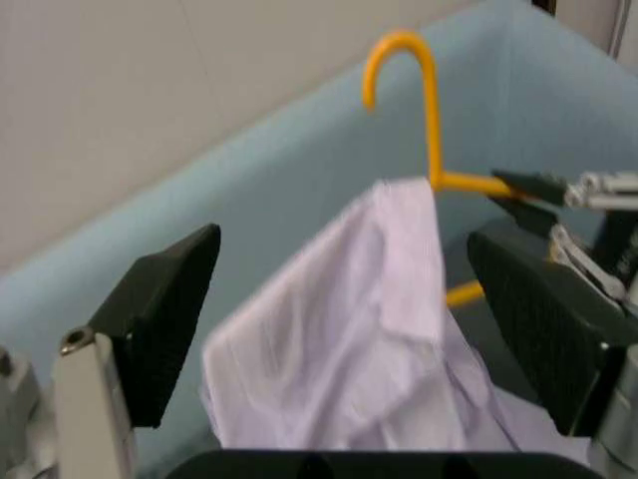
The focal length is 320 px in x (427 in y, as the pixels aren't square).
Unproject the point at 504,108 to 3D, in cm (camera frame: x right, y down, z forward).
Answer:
(42.3, -22.5, 71.5)

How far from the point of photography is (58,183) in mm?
586

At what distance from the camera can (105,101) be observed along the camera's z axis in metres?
0.565

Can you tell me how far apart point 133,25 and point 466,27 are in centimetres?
62.8

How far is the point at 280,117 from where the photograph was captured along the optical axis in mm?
603

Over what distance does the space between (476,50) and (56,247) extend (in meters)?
0.837

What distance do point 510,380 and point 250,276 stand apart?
487 mm

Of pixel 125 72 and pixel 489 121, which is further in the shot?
pixel 489 121

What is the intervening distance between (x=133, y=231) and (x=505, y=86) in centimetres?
78.0

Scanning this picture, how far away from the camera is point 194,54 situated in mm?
591

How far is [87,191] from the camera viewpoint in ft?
2.000

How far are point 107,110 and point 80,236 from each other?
17.3 centimetres

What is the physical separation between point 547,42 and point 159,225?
777 millimetres

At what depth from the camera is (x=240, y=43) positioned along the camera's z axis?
2.014 ft

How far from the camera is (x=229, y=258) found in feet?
2.035

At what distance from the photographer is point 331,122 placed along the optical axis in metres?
0.606

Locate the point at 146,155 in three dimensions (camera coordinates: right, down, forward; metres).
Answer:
(-0.331, -0.127, 0.626)

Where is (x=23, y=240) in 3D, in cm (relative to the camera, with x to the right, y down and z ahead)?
(-54.8, -0.2, 60.0)

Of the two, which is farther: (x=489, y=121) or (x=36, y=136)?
(x=489, y=121)

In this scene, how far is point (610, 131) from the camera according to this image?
0.558 metres
